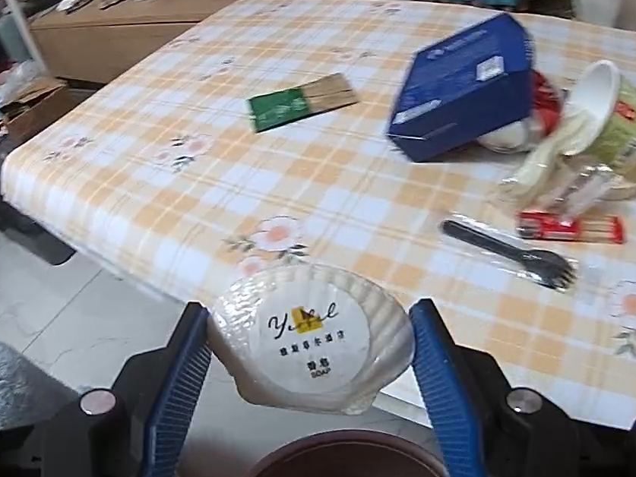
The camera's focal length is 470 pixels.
Could you check if the white shell-shaped soap packet is to the left or right of the blue coffee box at (467,86) in this image?
(1) right
(2) left
2
The white shell-shaped soap packet stays put while the blue coffee box at (467,86) is moved to it. Is that move closer to the camera or farther from the camera?
(1) farther
(2) closer
2
Please say whether the white shell-shaped soap packet is narrow enough for gripper fingers that open to 9 cm.
(1) No
(2) Yes
2
